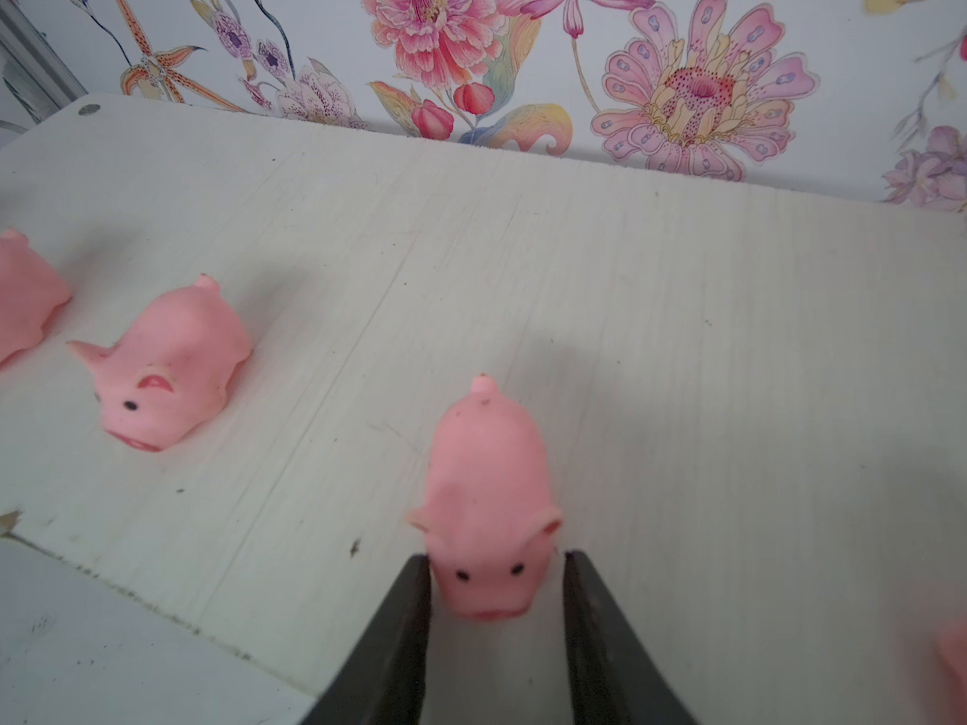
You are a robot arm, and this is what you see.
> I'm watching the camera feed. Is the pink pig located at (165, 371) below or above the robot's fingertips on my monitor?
Above.
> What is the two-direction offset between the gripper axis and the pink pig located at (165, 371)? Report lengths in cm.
8.8 left and 3.5 up
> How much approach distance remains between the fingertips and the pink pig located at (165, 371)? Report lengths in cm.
3.0
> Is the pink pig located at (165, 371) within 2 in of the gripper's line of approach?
No.
